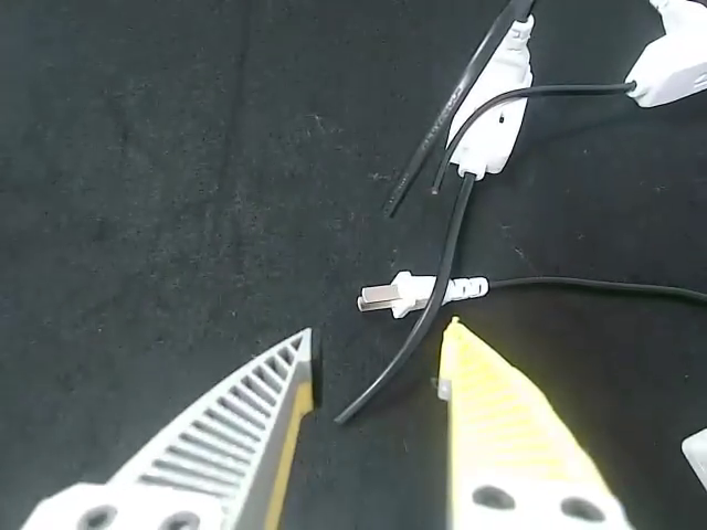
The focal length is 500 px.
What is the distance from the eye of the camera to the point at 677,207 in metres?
0.226

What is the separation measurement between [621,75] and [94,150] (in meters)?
0.260

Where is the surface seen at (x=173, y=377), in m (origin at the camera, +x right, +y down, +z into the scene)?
(-0.068, 0.048, 0.205)

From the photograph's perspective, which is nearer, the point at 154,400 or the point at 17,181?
the point at 154,400

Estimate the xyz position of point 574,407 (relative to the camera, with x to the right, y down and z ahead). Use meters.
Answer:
(0.092, 0.059, 0.198)

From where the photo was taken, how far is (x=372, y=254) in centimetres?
22.1

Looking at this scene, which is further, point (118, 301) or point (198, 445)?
point (118, 301)

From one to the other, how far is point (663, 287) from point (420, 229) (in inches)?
4.07

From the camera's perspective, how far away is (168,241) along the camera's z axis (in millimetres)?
224

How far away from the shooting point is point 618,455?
19.2 centimetres

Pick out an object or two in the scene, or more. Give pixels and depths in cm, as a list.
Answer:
- loose two-prong plug [402, 294]: 19.6 cm

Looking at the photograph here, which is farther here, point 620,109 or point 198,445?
point 620,109

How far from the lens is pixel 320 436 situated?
19.6 cm

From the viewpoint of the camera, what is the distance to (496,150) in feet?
0.732

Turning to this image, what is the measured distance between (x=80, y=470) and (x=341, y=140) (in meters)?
0.178

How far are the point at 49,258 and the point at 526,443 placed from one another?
213mm

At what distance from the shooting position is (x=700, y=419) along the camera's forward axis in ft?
0.643

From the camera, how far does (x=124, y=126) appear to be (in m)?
0.245
